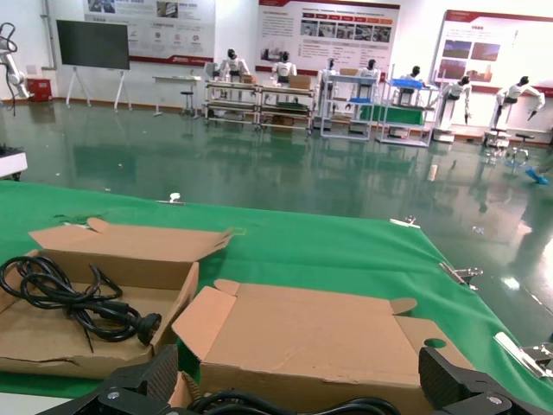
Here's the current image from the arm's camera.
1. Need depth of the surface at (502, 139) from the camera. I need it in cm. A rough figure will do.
614 centimetres
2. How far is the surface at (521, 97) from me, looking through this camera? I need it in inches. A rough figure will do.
235 inches
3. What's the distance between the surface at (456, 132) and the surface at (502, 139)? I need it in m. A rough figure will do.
0.79 metres
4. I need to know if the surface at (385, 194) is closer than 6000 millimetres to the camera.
yes
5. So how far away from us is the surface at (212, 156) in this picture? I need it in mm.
4600 millimetres
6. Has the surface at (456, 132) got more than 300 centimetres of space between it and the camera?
yes
